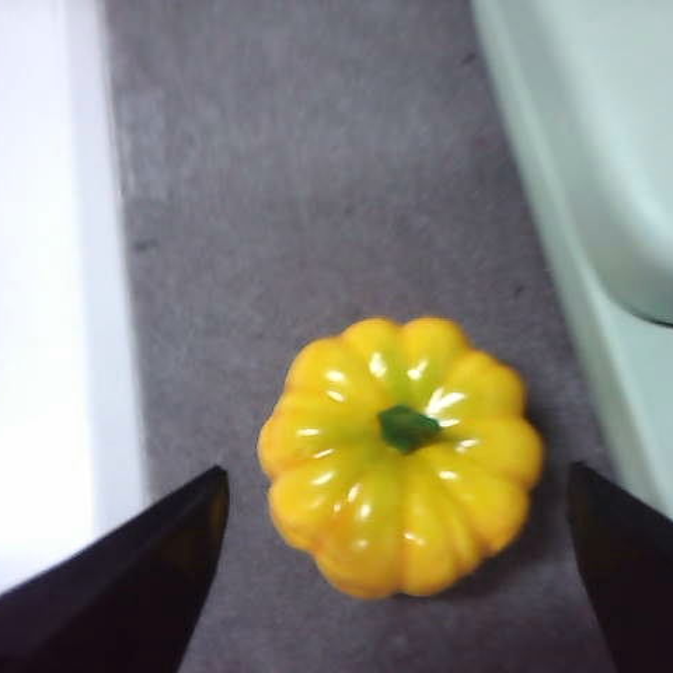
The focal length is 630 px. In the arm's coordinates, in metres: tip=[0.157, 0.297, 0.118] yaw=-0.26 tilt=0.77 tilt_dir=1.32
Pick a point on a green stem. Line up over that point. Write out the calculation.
Green stem: pixel (408, 428)
Going straight down, the gripper lands at: (399, 507)
Gap right in the picture: about 0.002 m
Gap up in the picture: about 0.019 m
Picture right, in the arm's axes = (cos(yaw), sin(yaw)) = (cos(-0.26), sin(-0.26)) = (0.966, -0.257)
Picture up, in the arm's axes = (-sin(yaw), cos(yaw)) = (0.257, 0.966)
Move = gap right * picture right + gap up * picture up = 0.002 * (0.966, -0.257) + 0.019 * (0.257, 0.966) = (0.007, 0.018) m
Target = tip + move = (0.157, 0.297) + (0.007, 0.018) = (0.164, 0.315) m
Distance to move = sqrt(0.007^2 + 0.018^2) = 0.019 m
Lined up already (within 0.02 m)? 0.019 < 0.02, so yes
